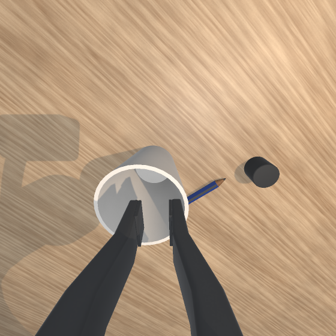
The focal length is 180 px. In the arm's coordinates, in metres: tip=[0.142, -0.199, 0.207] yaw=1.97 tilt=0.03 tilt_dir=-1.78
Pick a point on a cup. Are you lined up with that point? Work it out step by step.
Cup: pixel (143, 190)
Going straight down, the gripper lands at: (164, 157)
Offset right in the picture ≈ -0.024 m
Offset up in the picture ≈ -0.034 m
Picture right, in the arm's axes = (cos(yaw), sin(yaw)) = (cos(1.97), sin(1.97)) = (-0.389, 0.921)
Picture up, in the arm's axes = (-sin(yaw), cos(yaw)) = (-0.921, -0.389)
Move = offset right × picture right + offset up × picture up = -0.024 × (-0.389, 0.921) + (-0.034) × (-0.921, -0.389) = (0.041, -0.009) m
Target = tip + move = (0.142, -0.199) + (0.041, -0.009) = (0.183, -0.208) m
Length of the move = √(0.041² + (-0.009)²) = 0.042 m
Lined up (within 0.02 m)? 0.042 ≥ 0.02, so no
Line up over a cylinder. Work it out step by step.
Cylinder: pixel (261, 171)
Going straight down, the gripper lands at: (164, 157)
Offset right in the picture ≈ 0.107 m
Offset up in the picture ≈ -0.011 m
Picture right, in the arm's axes = (cos(yaw), sin(yaw)) = (cos(1.97), sin(1.97)) = (-0.389, 0.921)
Picture up, in the arm's axes = (-sin(yaw), cos(yaw)) = (-0.921, -0.389)
Move = offset right × picture right + offset up × picture up = 0.107 × (-0.389, 0.921) + (-0.011) × (-0.921, -0.389) = (-0.031, 0.103) m
Target = tip + move = (0.142, -0.199) + (-0.031, 0.103) = (0.111, -0.096) m
Length of the move = √((-0.031)² + 0.103²) = 0.108 m
Lined up already (within 0.02 m)? 0.108 ≥ 0.02, so no
